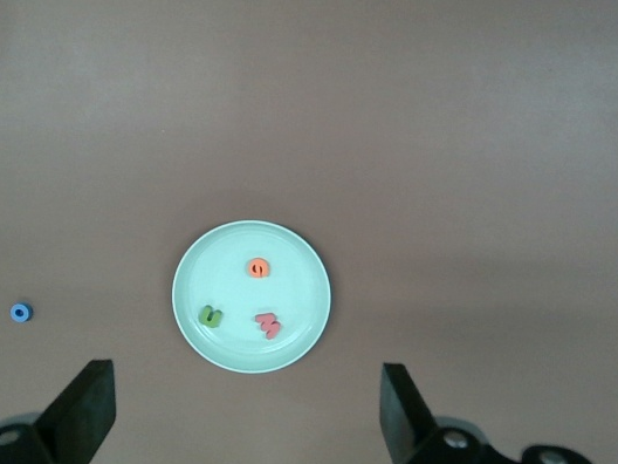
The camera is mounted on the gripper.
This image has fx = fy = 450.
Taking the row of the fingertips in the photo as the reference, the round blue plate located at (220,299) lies above it.
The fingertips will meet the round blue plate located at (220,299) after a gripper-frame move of 64 millimetres to the left, 107 millimetres down and 415 millimetres forward.
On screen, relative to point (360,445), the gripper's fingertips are higher.
